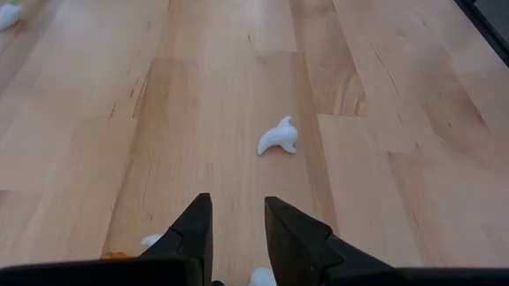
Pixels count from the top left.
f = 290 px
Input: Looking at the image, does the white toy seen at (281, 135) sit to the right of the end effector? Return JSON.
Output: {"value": true}
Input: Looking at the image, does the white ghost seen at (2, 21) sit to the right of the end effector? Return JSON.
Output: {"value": false}
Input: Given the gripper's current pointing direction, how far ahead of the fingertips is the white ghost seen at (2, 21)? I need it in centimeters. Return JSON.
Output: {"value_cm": 20.6}
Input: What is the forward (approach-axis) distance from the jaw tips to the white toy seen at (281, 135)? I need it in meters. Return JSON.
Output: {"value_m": 0.099}
